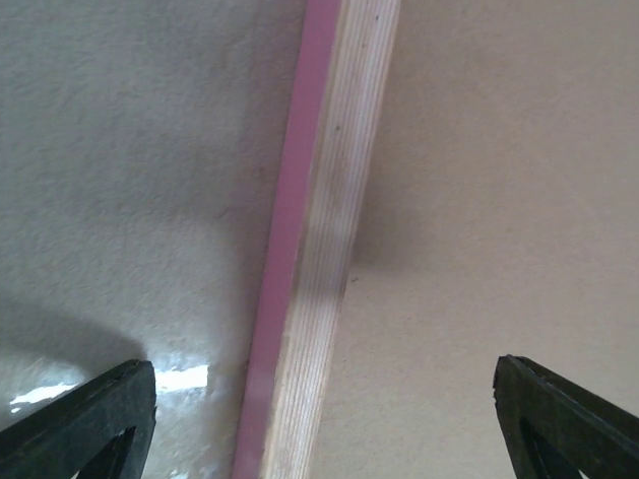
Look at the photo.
Operator: Between the surface at (516, 145) and the surface at (594, 243), which is nearer the lens?
1) the surface at (516, 145)
2) the surface at (594, 243)
Robot: 1
Operator: Checking: how far is the surface at (169, 86) from my camera right now?
1) 145 millimetres
2) 85 millimetres
Robot: 2
Operator: How far does the surface at (324, 306) sit from the surface at (393, 167)?
1) 51 millimetres
2) 73 millimetres
Robot: 1
Operator: What depth does the camera see the surface at (340, 137) at?
1) 22 millimetres
2) 11 millimetres
3) 46 millimetres
4) 96 millimetres
Robot: 4
Operator: How far away from the viewer does the surface at (393, 167) sit?
1) 87 millimetres
2) 59 millimetres
3) 127 millimetres
Robot: 3
Operator: Please tell me whether the surface at (324, 306) or the surface at (547, 291) is farther from the camera.
1) the surface at (324, 306)
2) the surface at (547, 291)
Robot: 2
Operator: need distance the surface at (169, 86) to the surface at (547, 291)
1) 388 millimetres
2) 93 millimetres
3) 792 millimetres
4) 190 millimetres
Robot: 4
